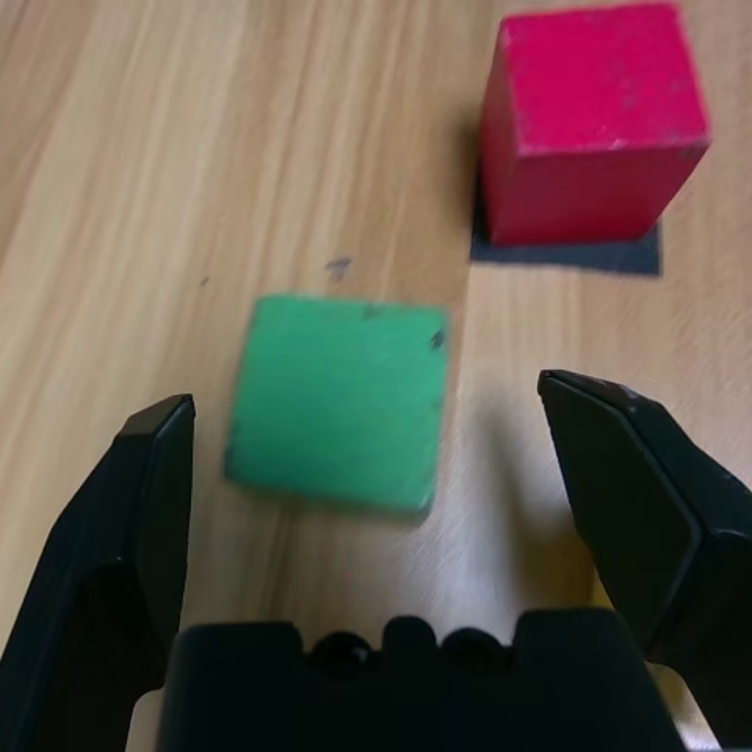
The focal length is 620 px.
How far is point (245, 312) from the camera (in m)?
0.180
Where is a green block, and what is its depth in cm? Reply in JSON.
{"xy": [336, 419], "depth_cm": 13.1}
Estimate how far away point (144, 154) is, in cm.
20.1
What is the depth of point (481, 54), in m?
0.200
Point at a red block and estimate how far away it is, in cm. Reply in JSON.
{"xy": [594, 118], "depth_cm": 14.0}
